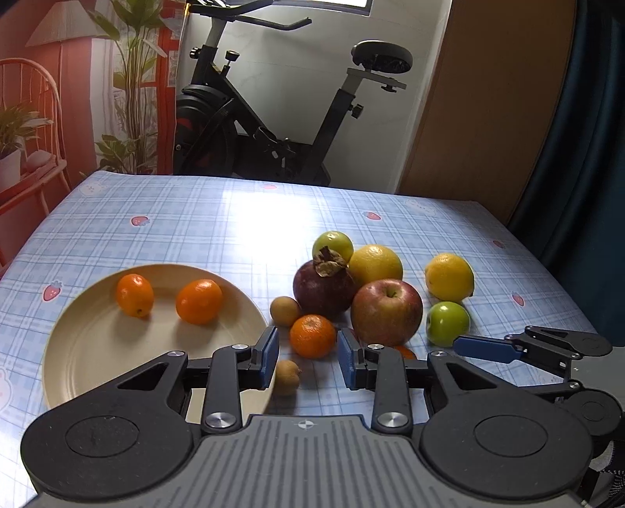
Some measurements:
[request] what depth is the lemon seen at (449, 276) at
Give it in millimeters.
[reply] Roughly 303 millimeters
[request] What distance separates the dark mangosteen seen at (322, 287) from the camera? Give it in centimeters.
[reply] Roughly 25.2 centimeters
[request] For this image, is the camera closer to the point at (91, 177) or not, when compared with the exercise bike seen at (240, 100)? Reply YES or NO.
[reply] YES
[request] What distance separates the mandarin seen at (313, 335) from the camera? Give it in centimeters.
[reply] Roughly 22.9 centimeters
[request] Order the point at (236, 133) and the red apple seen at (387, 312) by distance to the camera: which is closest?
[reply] The red apple seen at (387, 312)
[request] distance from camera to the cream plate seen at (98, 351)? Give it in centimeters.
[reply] Roughly 19.4 centimeters
